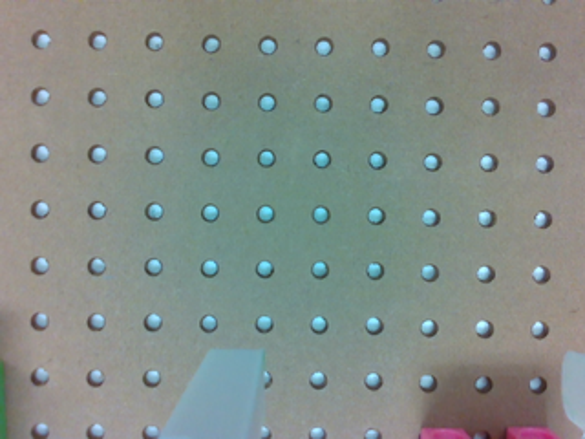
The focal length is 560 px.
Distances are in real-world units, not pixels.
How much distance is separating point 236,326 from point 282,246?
0.04 meters

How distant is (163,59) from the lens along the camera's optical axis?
0.25 m

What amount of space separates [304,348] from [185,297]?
0.194 ft

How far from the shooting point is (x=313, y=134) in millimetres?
255

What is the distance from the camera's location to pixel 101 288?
25.5 centimetres

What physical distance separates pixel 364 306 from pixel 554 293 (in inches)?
3.43

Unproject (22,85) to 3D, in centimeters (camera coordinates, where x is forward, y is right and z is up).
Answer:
(25.2, -12.1, 5.9)

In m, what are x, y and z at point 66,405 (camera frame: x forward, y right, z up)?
(0.256, -0.103, -0.085)

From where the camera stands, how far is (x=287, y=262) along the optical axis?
25.6 centimetres

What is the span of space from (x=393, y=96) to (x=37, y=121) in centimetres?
16.0

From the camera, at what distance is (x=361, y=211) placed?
25.6 centimetres

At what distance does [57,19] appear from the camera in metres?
0.25

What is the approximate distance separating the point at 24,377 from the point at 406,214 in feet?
0.62

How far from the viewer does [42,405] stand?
0.841 ft

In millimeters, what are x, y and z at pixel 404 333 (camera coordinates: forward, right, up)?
(258, 51, -53)

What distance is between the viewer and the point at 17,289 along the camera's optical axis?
0.836ft

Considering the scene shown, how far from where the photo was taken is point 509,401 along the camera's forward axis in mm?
259

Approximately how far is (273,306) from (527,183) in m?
0.13
